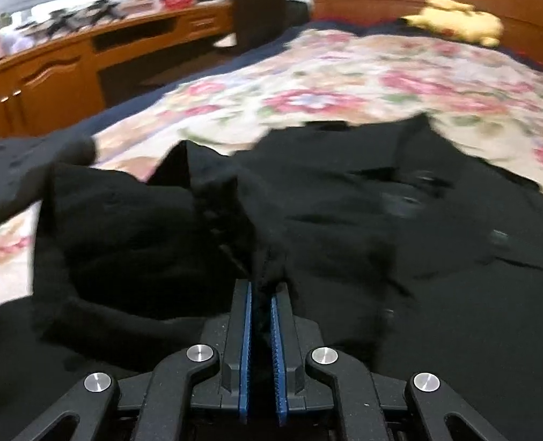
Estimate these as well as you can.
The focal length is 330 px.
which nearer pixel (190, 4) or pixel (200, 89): pixel (200, 89)
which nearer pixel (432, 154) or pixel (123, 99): pixel (432, 154)
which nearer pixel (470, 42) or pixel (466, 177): pixel (466, 177)
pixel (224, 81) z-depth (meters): 0.875
